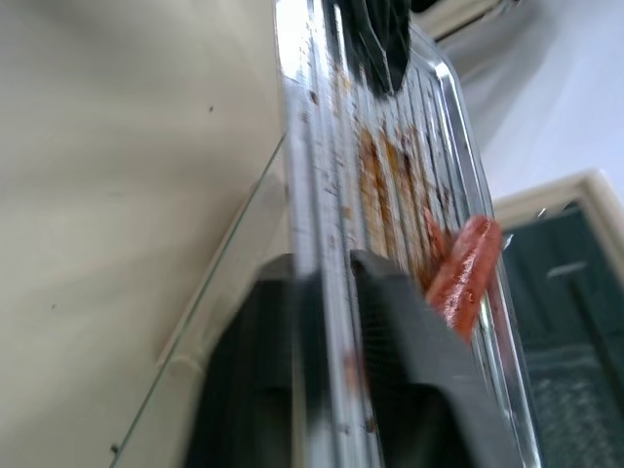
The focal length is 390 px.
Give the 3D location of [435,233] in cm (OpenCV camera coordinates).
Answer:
(5.5, 0.0, 16.6)

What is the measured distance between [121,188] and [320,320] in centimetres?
12.7

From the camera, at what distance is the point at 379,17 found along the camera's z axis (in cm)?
14.9

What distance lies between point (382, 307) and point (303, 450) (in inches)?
1.23

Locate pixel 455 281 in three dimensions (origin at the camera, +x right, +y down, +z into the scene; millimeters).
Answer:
(53, 17, 137)

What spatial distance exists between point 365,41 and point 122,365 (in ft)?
0.51

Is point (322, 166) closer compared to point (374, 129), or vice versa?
point (322, 166)

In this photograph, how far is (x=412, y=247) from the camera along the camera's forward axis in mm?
149

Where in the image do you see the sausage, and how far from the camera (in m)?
[464, 273], 0.140 m

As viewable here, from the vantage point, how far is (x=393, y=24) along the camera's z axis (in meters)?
0.15

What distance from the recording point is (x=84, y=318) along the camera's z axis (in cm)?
13.8

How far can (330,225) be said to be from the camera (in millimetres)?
100

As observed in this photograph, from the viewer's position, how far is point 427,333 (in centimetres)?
6.7

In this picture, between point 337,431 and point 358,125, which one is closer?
point 337,431

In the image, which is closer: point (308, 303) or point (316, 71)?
point (308, 303)

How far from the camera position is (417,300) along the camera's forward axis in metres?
0.07

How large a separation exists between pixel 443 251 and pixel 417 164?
0.130 ft

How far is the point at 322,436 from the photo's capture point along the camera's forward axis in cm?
7.6
